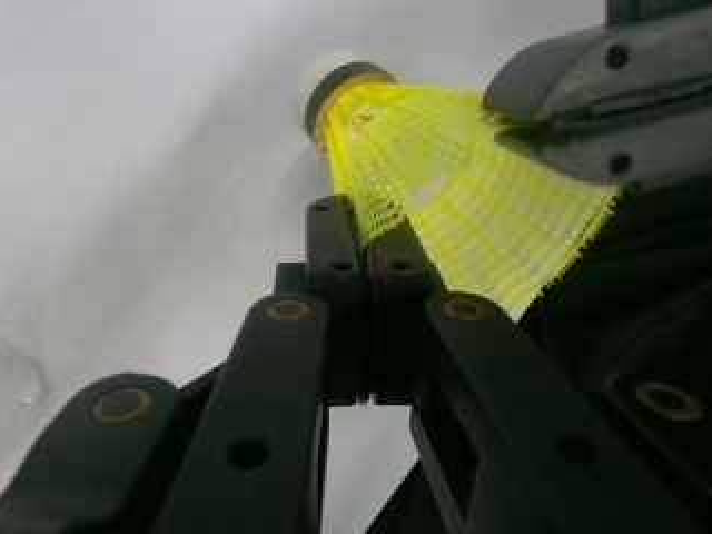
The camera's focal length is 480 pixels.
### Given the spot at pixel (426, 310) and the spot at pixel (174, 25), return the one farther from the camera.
the spot at pixel (174, 25)

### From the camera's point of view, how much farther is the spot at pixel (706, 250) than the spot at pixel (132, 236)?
0.122 m

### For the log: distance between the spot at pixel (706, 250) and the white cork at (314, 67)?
0.248 m

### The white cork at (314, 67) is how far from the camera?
0.166 m

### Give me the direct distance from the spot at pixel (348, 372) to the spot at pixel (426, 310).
0.020 m

